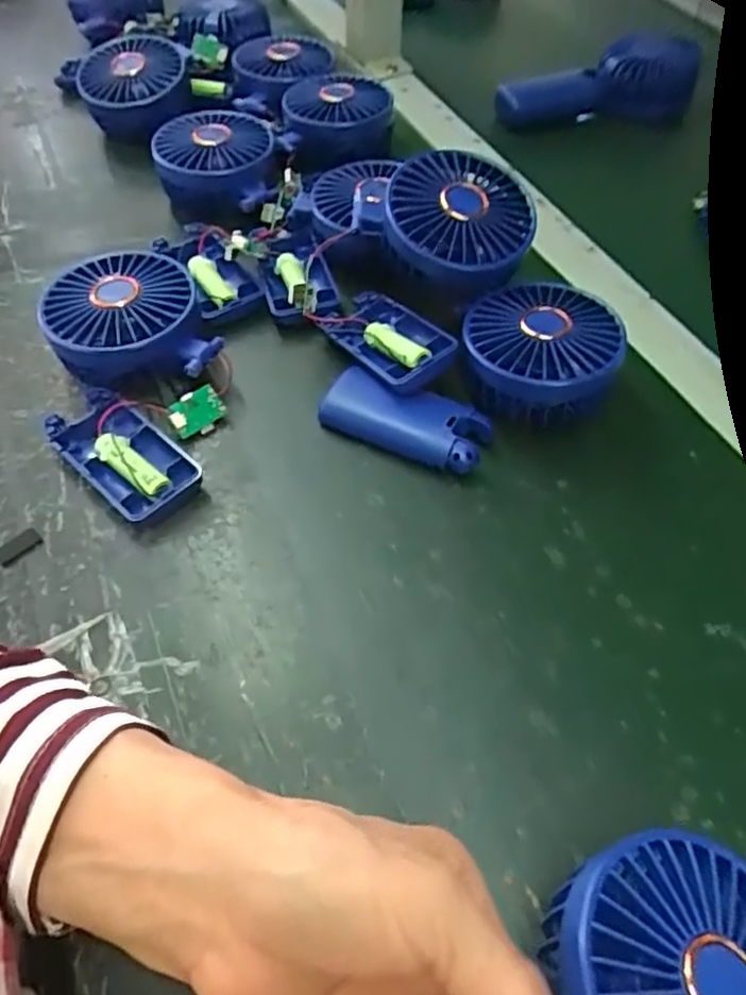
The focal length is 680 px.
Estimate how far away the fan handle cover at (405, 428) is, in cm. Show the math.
Endpoints: (326, 393), (480, 448)
Real span ≈ 9.2 cm
Span in pixels = √((480 − 326)² + (448 − 393)²) = 164 px
Distance from the camera = focal length × real span ÷ span in pixels = 680 × 9.2 ÷ 164 = 38.1 cm
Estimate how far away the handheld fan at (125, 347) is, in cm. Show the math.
Endpoints: (125, 250), (144, 524)
Real span ≈ 15.8 cm
Span in pixels = √((144 − 125)² + (524 − 250)²) = 275 px
Distance from the camera = focal length × real span ÷ span in pixels = 680 × 15.8 ÷ 275 = 39.1 cm
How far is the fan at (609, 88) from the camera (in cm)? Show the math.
Endpoints: (497, 86), (697, 80)
Real span ≈ 18.5 cm
Span in pixels = √((697 − 497)² + (86 − 80)²) = 200 px
Distance from the camera = focal length × real span ÷ span in pixels = 680 × 18.5 ÷ 200 = 62.9 cm
